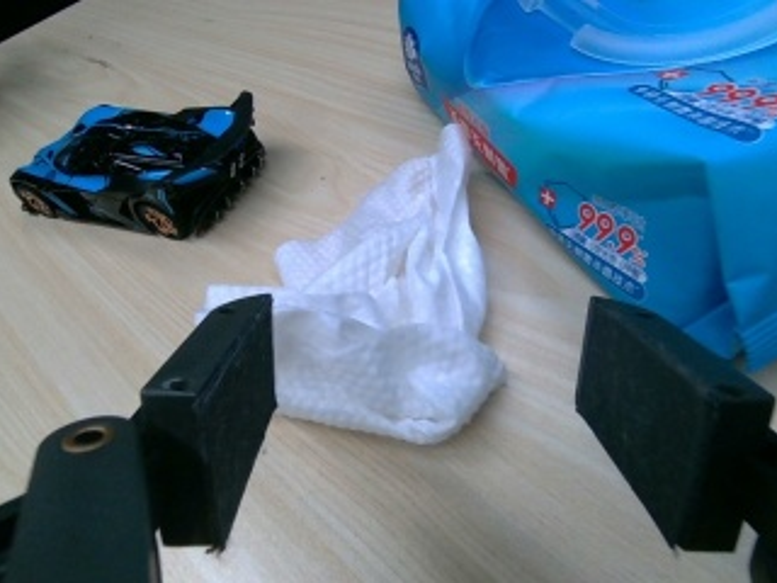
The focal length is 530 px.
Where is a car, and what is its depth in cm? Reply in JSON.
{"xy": [146, 171], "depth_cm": 23.2}
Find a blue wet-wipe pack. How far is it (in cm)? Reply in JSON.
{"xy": [693, 154], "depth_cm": 11.6}
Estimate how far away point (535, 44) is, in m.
0.175
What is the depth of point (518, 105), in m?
0.161
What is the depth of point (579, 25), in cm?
17.1
